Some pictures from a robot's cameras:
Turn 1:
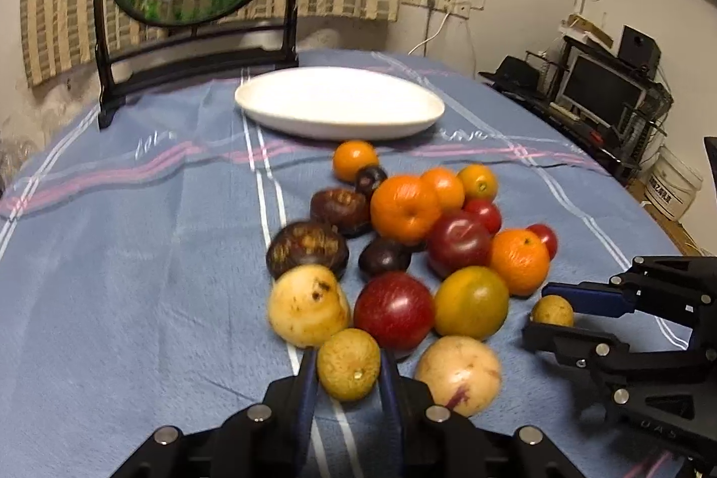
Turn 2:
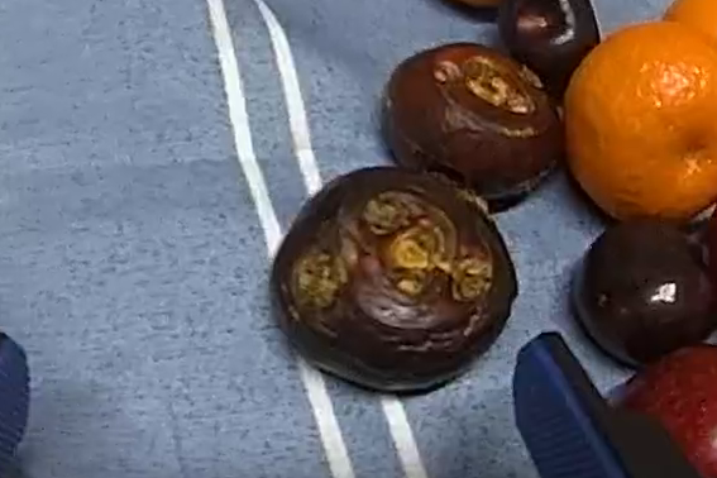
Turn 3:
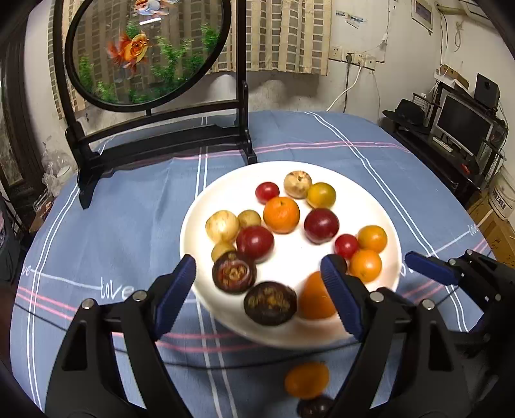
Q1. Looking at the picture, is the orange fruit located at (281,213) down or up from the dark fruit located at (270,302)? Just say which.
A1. up

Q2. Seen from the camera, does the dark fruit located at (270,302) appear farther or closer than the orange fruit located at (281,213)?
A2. closer

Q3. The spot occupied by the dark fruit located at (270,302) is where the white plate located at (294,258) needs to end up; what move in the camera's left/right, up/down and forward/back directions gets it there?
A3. 1.2 inches left, 0.8 inches down and 2.5 inches back

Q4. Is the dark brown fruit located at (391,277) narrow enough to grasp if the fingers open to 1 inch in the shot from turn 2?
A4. no

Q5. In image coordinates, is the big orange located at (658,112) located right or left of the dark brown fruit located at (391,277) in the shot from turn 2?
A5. right

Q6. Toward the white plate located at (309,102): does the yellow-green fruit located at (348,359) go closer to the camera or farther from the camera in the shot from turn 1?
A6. farther

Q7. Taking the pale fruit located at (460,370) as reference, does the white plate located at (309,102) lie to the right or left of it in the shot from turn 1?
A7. left

